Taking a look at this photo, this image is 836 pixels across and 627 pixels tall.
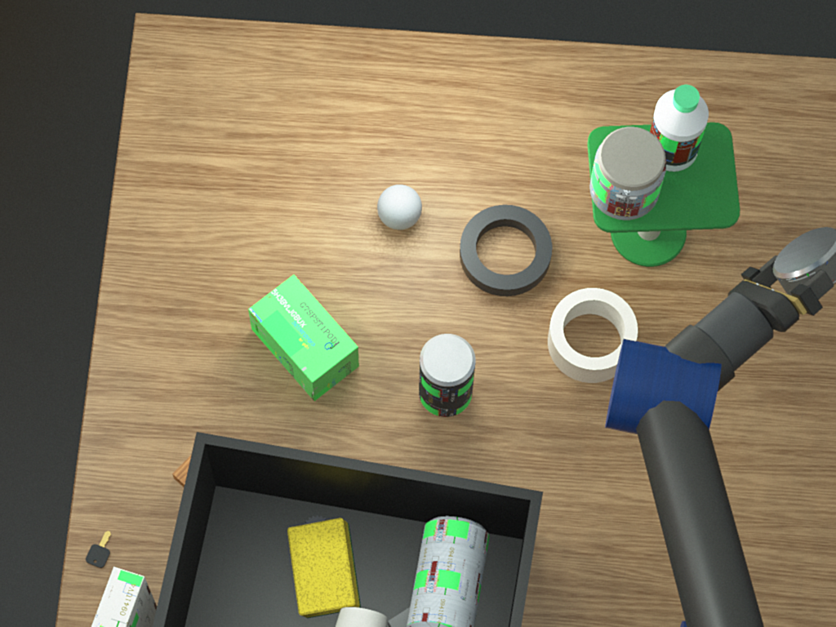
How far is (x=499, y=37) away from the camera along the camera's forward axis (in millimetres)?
2865

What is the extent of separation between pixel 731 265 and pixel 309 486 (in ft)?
2.017

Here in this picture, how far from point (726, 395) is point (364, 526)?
1.559ft

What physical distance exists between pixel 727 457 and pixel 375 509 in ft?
1.430

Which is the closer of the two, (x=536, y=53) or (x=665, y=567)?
(x=665, y=567)

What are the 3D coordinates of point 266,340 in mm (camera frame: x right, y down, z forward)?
(-186, 34, 2681)

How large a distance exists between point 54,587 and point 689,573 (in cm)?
147.7

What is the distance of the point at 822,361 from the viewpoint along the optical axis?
8.876 feet

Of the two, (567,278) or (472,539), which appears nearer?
(472,539)

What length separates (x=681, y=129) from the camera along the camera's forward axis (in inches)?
99.04

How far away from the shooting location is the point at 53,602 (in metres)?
3.387

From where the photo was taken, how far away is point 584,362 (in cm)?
265.1

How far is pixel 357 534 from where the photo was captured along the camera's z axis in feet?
8.582

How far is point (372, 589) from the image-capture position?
8.502ft

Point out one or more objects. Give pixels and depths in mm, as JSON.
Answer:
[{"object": "sponge", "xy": [323, 567], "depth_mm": 2551}, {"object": "bottle", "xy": [680, 126], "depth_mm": 2513}]

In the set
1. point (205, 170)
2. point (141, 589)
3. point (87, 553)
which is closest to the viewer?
point (141, 589)

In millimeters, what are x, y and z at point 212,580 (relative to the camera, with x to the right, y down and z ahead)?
(-244, 318, 2593)

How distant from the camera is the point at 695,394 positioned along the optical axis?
7.498 ft
